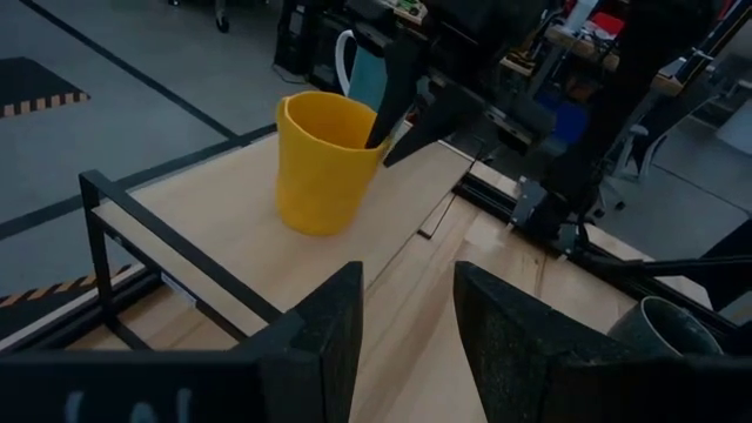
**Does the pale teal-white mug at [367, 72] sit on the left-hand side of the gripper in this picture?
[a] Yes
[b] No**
a

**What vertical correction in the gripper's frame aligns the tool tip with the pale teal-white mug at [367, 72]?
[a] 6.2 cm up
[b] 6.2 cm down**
a

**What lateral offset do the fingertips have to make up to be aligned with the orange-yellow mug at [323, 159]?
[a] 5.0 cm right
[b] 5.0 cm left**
b

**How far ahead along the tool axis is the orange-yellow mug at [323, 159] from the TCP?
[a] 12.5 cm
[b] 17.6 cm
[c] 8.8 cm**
b

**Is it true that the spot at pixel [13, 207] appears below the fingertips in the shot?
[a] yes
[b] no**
b

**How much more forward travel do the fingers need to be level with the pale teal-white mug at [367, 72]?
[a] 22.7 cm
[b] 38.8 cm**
b

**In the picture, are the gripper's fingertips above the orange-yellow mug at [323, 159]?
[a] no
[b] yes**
a

